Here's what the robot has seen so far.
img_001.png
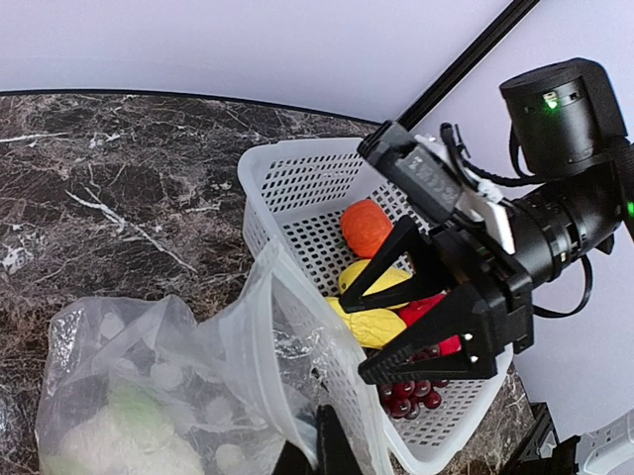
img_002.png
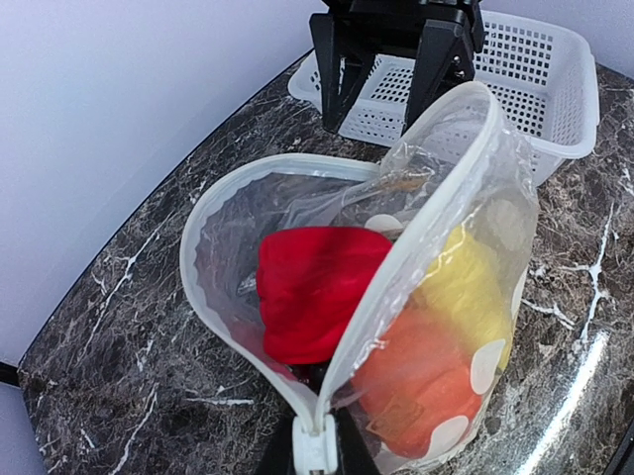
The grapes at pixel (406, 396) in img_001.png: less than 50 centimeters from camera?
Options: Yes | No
Yes
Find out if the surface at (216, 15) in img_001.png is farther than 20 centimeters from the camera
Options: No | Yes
Yes
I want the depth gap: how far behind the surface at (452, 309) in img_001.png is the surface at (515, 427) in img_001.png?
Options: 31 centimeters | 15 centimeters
31 centimeters
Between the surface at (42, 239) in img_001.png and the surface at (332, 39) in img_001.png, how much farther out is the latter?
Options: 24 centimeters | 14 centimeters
24 centimeters
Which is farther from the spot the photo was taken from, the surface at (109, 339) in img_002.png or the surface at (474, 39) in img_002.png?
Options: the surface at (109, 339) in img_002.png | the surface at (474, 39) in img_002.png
the surface at (109, 339) in img_002.png
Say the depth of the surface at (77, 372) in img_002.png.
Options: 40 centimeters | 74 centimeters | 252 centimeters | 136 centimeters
40 centimeters
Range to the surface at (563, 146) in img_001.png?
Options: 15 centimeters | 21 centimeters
15 centimeters
